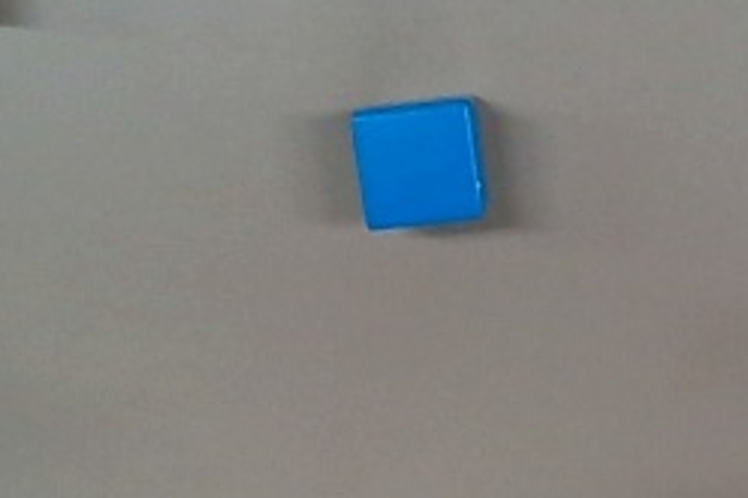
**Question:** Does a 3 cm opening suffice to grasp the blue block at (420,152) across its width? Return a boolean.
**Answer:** false

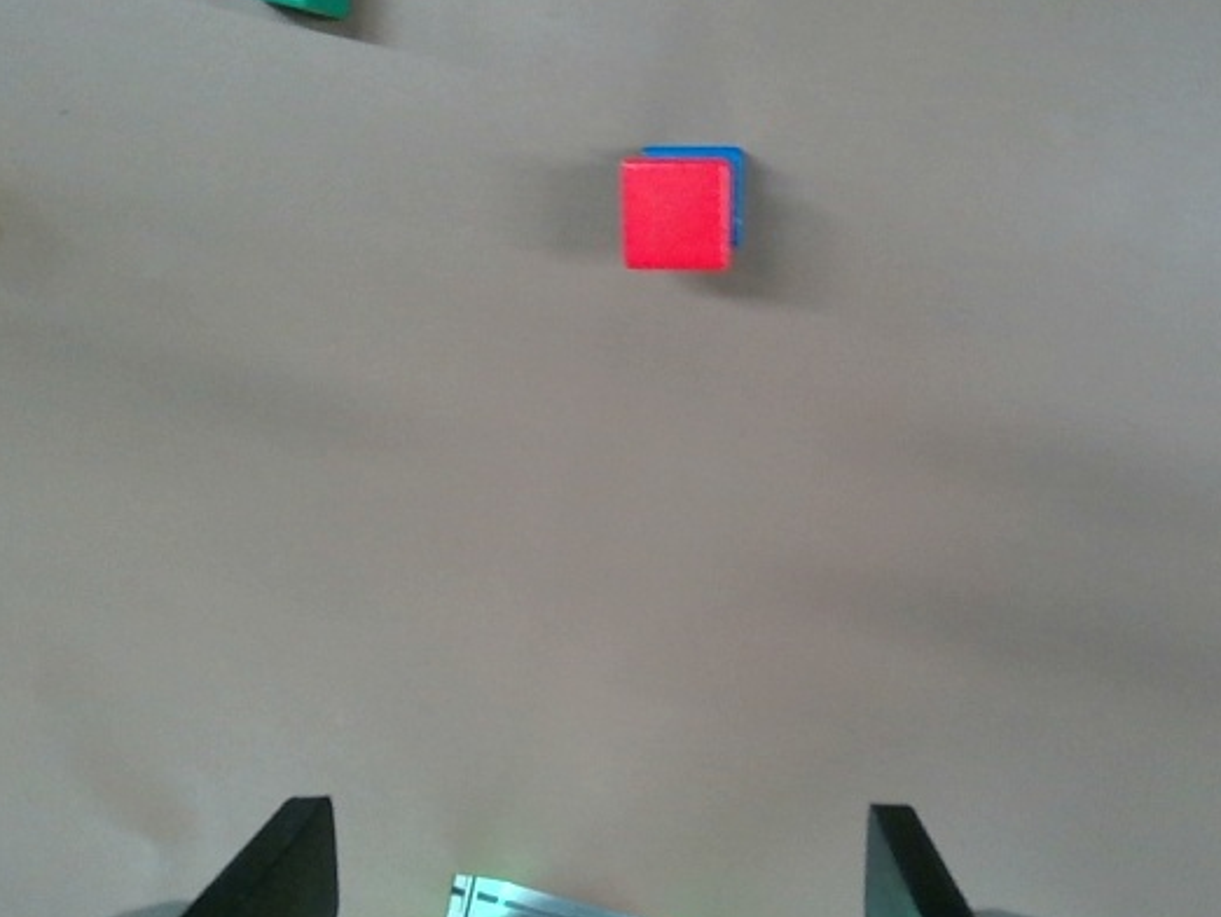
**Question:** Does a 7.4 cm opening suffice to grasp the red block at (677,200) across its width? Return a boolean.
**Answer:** true

